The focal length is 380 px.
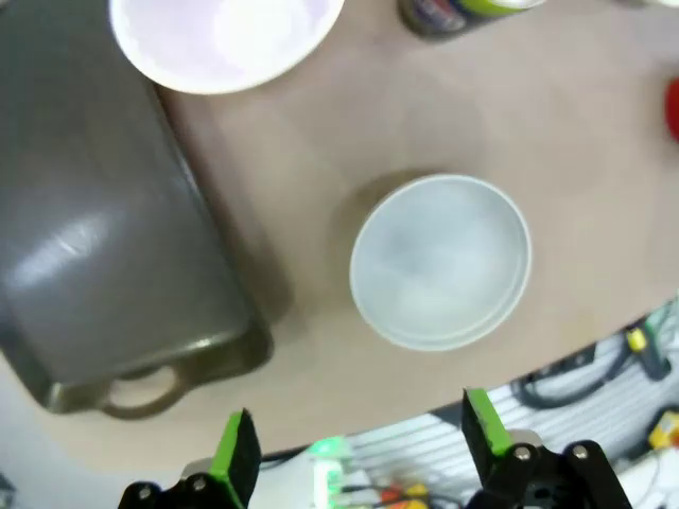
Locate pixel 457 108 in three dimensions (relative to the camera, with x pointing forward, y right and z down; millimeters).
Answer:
(234, 79, -101)

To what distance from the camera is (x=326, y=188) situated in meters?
0.254

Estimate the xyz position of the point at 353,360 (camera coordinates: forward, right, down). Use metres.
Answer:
(0.306, 0.012, 0.081)

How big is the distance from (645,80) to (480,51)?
0.158 m

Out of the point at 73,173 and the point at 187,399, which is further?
the point at 187,399

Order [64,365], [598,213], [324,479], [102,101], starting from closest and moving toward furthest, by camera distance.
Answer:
[102,101] < [598,213] < [64,365] < [324,479]

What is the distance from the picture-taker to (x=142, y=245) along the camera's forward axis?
0.261 m

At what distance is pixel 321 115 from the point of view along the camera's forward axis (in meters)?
0.235

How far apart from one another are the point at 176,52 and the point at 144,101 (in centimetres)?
8.7

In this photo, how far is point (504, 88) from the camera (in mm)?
228

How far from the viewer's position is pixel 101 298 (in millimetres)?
278

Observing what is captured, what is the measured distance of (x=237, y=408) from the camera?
32.5cm

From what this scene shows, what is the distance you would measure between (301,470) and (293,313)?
336 millimetres

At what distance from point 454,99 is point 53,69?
0.295 meters

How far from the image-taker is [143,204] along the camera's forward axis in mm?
249

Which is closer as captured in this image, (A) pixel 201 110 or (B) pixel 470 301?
(A) pixel 201 110

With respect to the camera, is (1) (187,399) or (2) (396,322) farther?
(1) (187,399)

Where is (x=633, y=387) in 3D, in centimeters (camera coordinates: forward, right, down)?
(53.9, 55.0, 23.7)

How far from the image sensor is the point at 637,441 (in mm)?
610

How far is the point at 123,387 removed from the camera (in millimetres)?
305

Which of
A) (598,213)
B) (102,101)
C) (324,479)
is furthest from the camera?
(324,479)

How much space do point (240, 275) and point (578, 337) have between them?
0.303 m

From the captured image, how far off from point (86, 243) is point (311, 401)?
232 millimetres
